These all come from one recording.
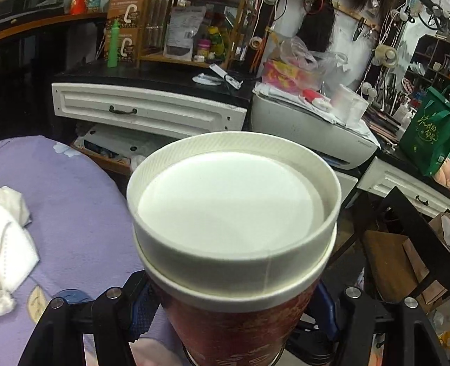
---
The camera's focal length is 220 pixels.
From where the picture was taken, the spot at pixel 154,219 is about 63 mm away.
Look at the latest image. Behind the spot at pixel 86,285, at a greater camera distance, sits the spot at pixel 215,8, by 493 mm.
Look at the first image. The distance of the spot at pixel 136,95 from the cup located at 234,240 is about 677 mm.
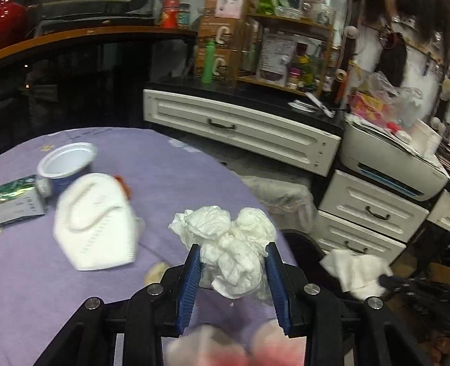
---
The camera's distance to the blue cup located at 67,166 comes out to 263 mm.
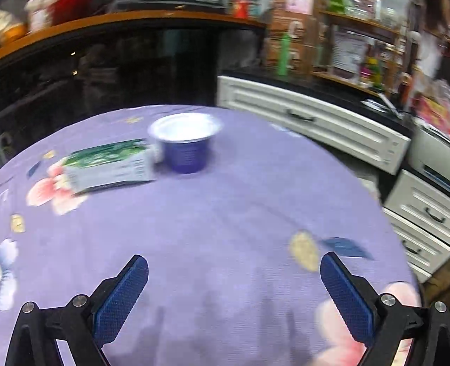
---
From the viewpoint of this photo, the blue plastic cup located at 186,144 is 257 mm away.
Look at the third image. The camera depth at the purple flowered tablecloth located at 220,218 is 228 mm.
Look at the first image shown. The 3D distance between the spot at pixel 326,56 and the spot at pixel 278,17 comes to 280 mm.
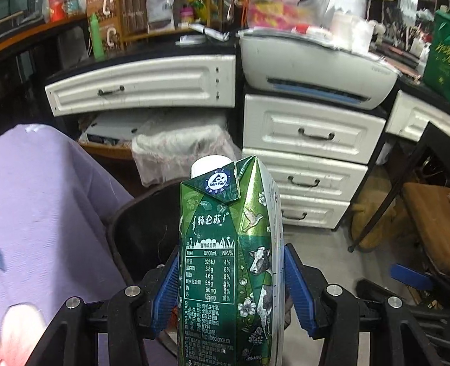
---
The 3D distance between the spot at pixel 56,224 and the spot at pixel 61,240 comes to 16 mm.
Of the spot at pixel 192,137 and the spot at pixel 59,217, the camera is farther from the spot at pixel 192,137.
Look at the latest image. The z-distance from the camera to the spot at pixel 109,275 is 185 mm.
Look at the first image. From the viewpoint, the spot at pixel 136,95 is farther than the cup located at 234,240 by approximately 543 mm.
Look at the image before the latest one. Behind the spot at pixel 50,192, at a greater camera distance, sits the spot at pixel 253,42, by 803 mm.
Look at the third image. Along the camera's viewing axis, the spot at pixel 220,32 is 1167 mm out.
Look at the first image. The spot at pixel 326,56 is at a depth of 583 mm.
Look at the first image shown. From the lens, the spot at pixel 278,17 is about 662 mm away.
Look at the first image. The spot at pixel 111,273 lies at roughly 187 mm from the camera.
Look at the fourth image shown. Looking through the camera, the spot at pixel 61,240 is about 119 mm away.
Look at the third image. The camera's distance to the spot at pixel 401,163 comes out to 553 mm.
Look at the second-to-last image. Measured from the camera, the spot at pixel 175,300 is 154 mm away.
